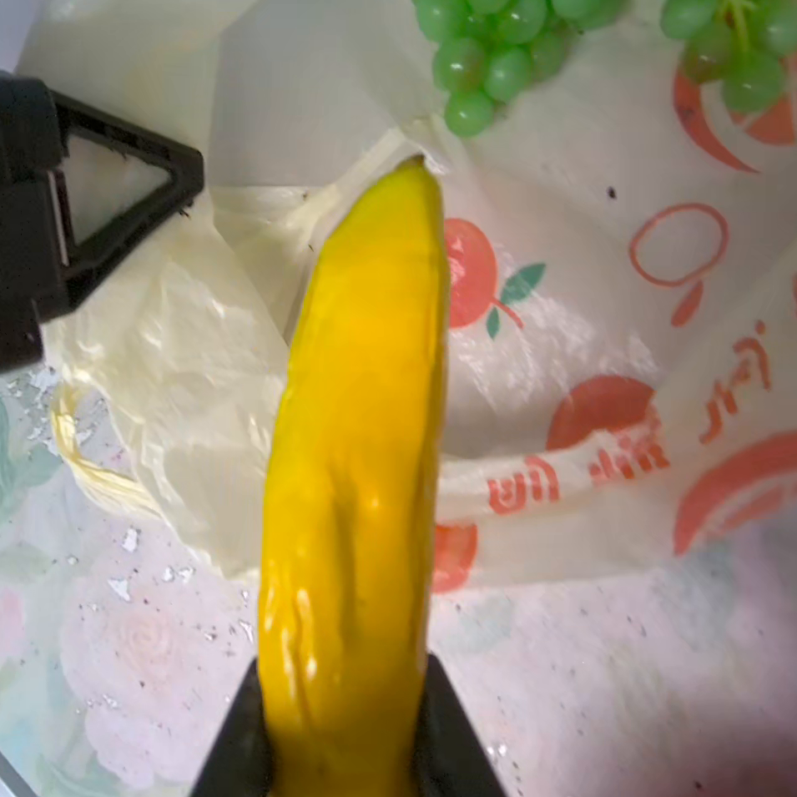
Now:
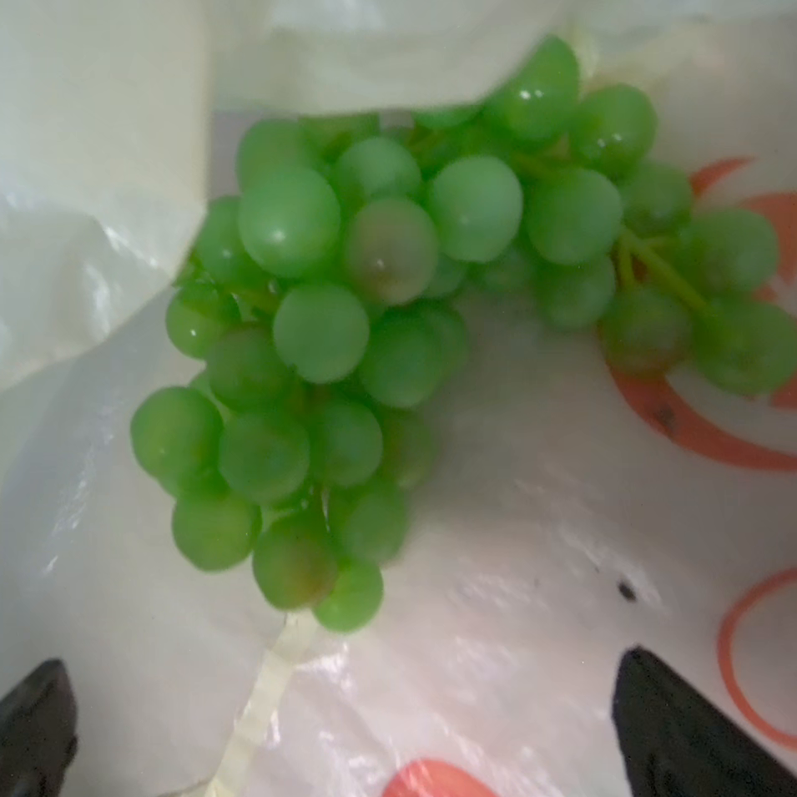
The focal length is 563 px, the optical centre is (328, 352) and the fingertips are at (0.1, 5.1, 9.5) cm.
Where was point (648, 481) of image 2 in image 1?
[656, 140]
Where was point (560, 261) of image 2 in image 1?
out of view
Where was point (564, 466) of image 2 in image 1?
[616, 116]
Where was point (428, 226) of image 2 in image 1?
out of view
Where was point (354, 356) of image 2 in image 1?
out of view
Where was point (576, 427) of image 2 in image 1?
[636, 97]
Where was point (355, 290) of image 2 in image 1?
out of view
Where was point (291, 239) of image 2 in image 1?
out of view
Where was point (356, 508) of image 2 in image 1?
[507, 54]
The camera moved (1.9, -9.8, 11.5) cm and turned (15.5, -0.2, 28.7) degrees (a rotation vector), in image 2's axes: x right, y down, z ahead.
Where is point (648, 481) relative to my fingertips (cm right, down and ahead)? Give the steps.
Same point in image 1: (656, 140)
Lens distortion: small, but non-square pixels can throw off triangulation
Depth by eye ≈ 12.8 cm
Right of the camera ≈ 7.3 cm
Down from the camera ≈ 2.7 cm
Offset = (right, down, depth) − fingertips = (7.3, 2.7, 12.8) − (0.1, 5.1, 9.5) = (7.2, -2.4, 3.3) cm
If I closed now, would that point be between the fingertips? no
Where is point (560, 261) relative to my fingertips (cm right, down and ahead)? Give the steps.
Same point in image 1: out of view, so can't triangulate
Depth by eye ≈ 12.3 cm
Right of the camera ≈ 5.1 cm
Down from the camera ≈ -1.8 cm
Offset = (right, down, depth) − fingertips = (5.1, -1.8, 12.3) − (0.1, 5.1, 9.5) = (5.0, -6.9, 2.8) cm
If I closed now, would that point be between the fingertips? no
